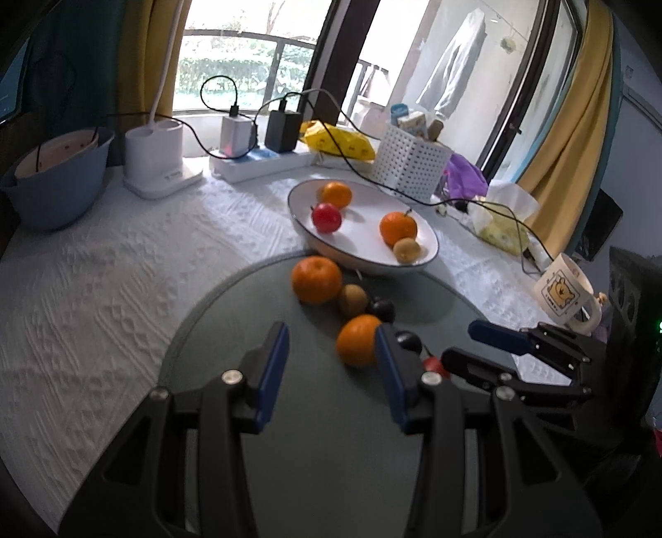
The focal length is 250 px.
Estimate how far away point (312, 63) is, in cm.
39.3
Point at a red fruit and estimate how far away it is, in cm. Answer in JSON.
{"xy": [327, 219], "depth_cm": 24.5}
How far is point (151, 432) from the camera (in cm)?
4.7
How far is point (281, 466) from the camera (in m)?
0.108
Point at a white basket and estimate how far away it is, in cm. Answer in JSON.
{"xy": [410, 165], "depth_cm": 35.6}
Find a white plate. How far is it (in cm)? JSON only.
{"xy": [357, 245], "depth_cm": 27.0}
